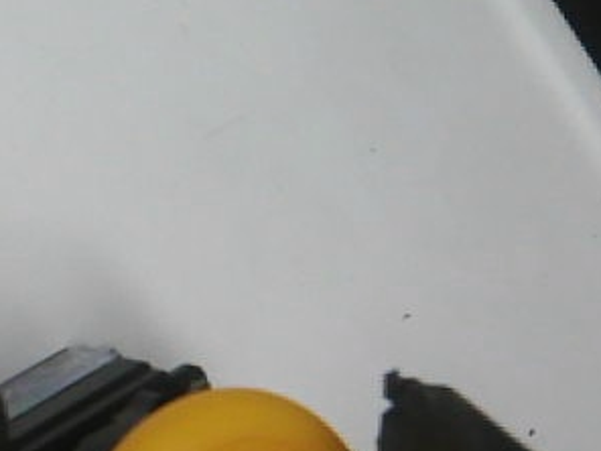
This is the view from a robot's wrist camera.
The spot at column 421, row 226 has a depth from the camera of 22.2 cm.
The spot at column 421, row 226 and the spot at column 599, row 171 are 5.8 cm apart.
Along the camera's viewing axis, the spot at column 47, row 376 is 15.9 cm out.
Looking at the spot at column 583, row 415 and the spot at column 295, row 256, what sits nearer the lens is the spot at column 295, row 256.
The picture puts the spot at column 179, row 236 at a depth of 18.9 cm.
